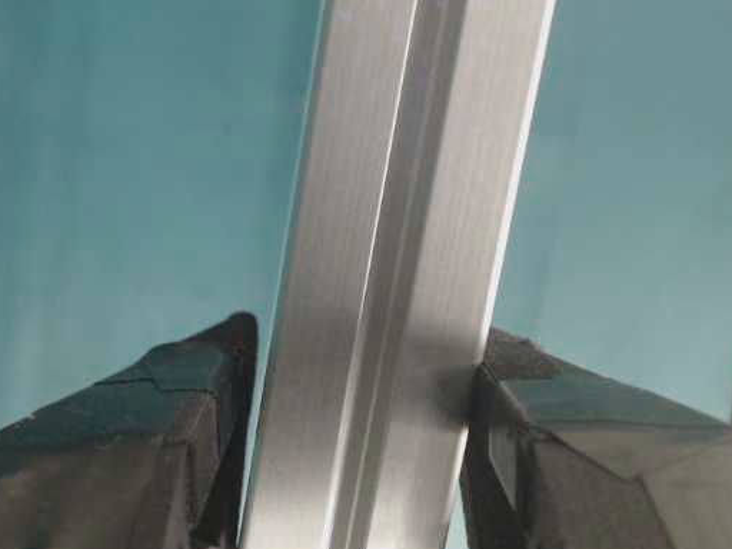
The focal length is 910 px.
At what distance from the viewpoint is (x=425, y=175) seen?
122 millimetres

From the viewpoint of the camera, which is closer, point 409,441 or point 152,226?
point 409,441

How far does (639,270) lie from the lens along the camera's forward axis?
1.844 feet

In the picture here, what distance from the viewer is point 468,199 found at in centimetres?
12.3

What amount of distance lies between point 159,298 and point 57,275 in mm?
59

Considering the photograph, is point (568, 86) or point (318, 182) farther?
point (568, 86)

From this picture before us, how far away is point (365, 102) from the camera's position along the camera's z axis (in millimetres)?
119

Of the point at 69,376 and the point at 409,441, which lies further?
the point at 69,376

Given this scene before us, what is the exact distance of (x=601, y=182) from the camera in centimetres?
55.1

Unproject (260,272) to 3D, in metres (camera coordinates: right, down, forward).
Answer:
(-0.062, -0.001, 0.536)

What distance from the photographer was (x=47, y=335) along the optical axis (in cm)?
52.8

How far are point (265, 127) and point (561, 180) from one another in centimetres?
17.9

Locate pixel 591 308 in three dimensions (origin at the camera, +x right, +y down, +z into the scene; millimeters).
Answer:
(139, 21, 563)

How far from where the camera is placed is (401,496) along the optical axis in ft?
0.427

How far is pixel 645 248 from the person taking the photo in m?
0.560

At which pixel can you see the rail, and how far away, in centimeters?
(395, 239), 12.3 centimeters

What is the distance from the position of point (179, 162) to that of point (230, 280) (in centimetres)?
7.5

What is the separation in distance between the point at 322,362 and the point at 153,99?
41.9 centimetres
